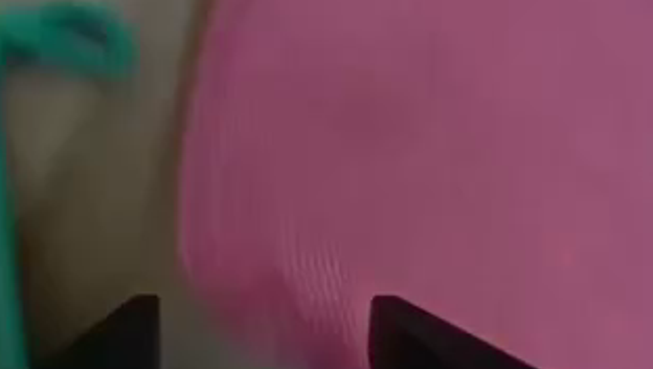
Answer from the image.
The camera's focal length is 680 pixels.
Q1. What's the z-distance of the point at (x=417, y=223) from the camera?
(A) 13.0 centimetres
(B) 6.5 centimetres
(C) 3.3 centimetres
A1. A

Q2. What is the distance between the camera and the point at (x=356, y=198)?
(A) 26.0 centimetres
(B) 5.8 centimetres
(C) 12.3 centimetres
A2. C

Q3. Check whether the distance from the camera to the point at (x=354, y=91) is below 30 centimetres.
(A) No
(B) Yes
A3. B

Q4. Would you say the point at (x=603, y=112) or the point at (x=187, y=166) is farther from the camera?
(A) the point at (x=187, y=166)
(B) the point at (x=603, y=112)
A4. B

